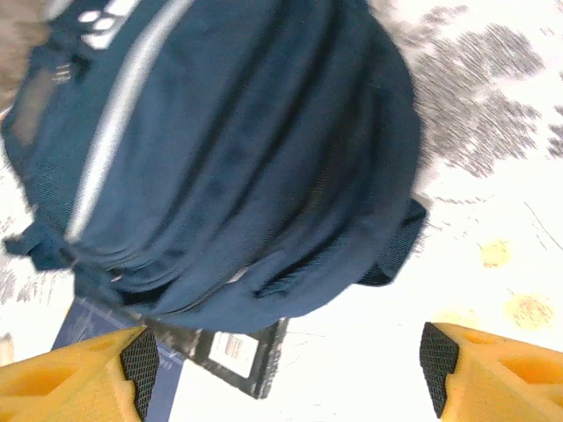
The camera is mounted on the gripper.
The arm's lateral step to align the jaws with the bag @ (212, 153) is 0.034 m left.
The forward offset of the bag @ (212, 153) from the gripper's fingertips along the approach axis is 0.088 m.
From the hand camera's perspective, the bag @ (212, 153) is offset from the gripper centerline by 0.028 m up.
